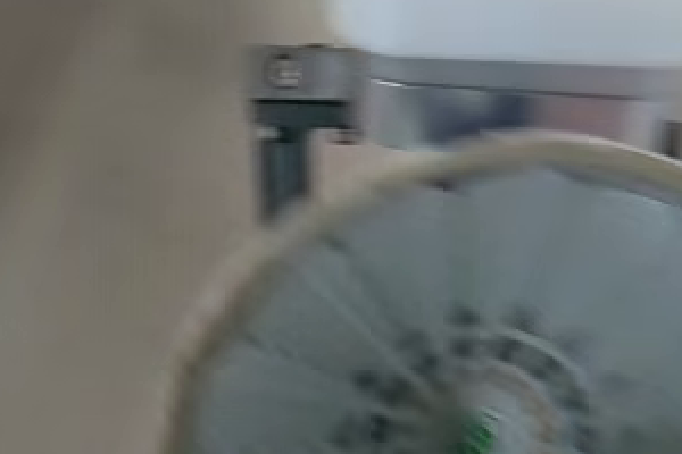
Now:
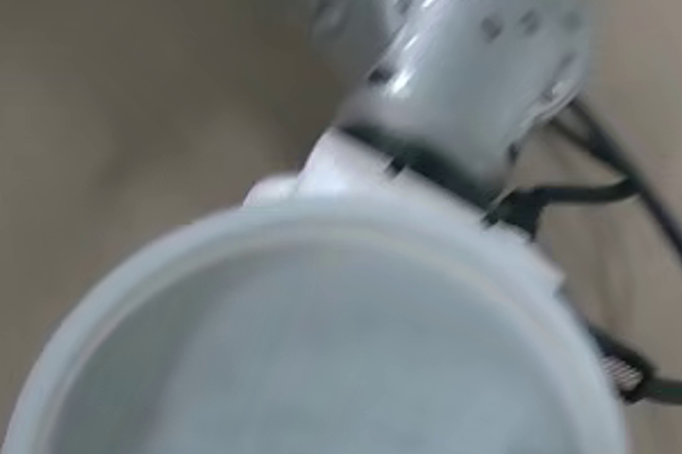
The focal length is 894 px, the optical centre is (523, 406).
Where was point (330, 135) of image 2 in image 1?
moved
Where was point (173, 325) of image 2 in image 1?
moved
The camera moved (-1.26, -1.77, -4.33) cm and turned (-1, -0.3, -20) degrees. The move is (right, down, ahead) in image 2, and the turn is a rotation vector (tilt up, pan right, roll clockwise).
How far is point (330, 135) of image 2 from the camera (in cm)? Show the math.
Same point in image 1: it moved, so can't triangulate
Depth by eye ≈ 21.5 cm
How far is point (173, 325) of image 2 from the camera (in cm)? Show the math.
Same point in image 1: it moved, so can't triangulate
Depth by eye ≈ 9.8 cm
